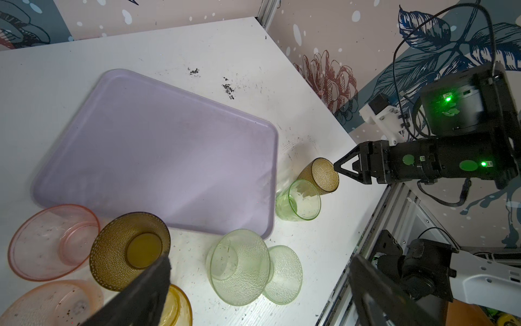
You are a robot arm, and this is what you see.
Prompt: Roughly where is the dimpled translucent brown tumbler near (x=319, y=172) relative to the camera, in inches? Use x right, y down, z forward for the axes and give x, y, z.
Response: (4.9, 1.1, 15.1)

